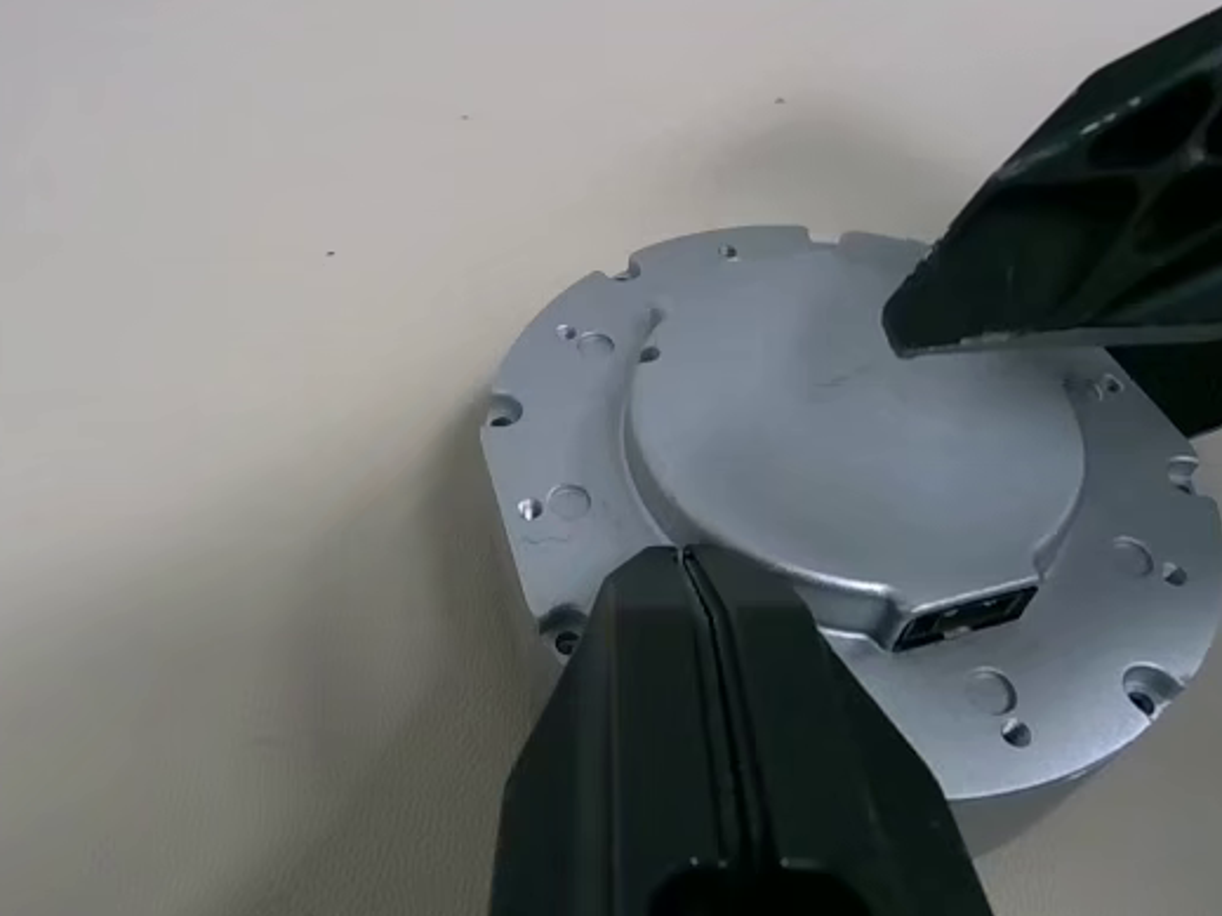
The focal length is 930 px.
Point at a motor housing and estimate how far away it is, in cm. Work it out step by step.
Position in the image: (862, 521)
Edges: (508, 355), (1214, 630)
Span in pixels = sqrt((1214 - 508)^2 + (630 - 355)^2) = 758 px
Actual span: about 9.3 cm
Distance from the camera = focal length * actual span / span in pixels = 930 * 9.3 / 758 = 11.4 cm
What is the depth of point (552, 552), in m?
0.109
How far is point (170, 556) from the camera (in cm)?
13.5
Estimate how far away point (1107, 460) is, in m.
0.115
